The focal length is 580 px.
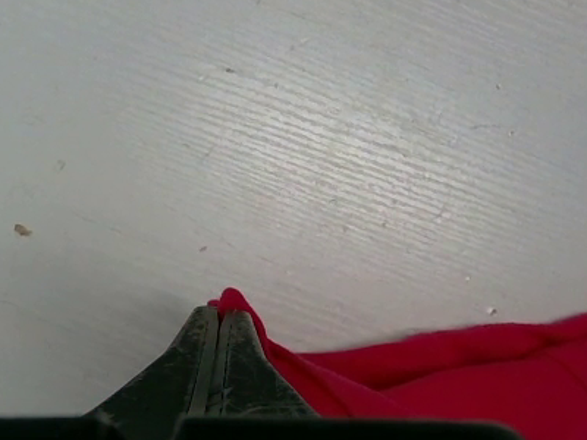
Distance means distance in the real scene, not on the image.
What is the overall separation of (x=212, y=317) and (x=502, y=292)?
0.454 ft

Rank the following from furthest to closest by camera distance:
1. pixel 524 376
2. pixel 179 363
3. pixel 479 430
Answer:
pixel 524 376, pixel 179 363, pixel 479 430

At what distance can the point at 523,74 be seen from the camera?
23.4cm

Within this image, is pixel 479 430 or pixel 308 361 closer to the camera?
pixel 479 430

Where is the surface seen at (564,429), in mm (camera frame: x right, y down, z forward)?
(98, 76, 211)

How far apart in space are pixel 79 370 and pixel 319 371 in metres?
0.093

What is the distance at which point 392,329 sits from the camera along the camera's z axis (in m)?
0.226

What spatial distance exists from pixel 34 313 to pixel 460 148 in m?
0.178

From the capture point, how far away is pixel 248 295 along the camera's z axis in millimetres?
222

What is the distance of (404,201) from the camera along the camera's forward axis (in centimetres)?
22.8

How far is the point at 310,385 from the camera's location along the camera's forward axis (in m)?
0.209

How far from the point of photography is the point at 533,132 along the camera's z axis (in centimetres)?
23.3

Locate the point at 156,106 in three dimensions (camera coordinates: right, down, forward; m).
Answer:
(-0.053, -0.044, 0.223)

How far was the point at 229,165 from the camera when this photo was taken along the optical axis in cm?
22.4

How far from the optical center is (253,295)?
222mm

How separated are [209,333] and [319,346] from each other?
109 mm

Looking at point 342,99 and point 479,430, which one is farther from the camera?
point 342,99

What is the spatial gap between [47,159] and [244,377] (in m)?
0.160

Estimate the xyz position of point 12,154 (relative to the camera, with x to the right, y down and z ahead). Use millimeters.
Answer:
(-110, -26, 218)

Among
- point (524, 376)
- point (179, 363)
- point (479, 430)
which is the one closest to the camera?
point (479, 430)

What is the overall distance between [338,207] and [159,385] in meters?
0.145

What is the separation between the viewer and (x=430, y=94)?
9.10 inches
